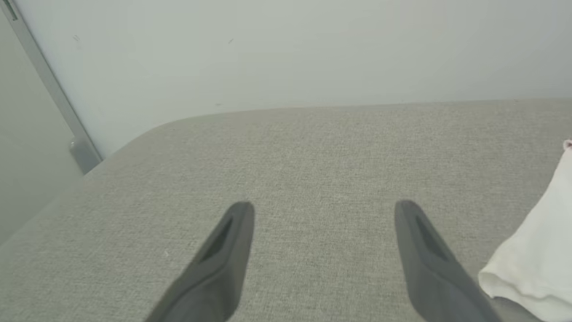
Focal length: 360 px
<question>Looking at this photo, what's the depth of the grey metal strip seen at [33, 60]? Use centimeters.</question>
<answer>around 74.2 centimeters</answer>
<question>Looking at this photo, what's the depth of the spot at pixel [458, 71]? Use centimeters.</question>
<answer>around 52.7 centimeters</answer>
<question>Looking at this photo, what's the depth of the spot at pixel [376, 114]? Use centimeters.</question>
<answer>around 38.5 centimeters</answer>
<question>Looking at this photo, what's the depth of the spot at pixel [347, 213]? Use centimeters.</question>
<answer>around 24.0 centimeters</answer>
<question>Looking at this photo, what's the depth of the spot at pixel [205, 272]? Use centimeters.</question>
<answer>around 8.0 centimeters</answer>
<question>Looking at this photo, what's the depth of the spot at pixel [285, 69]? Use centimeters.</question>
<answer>around 62.0 centimeters</answer>
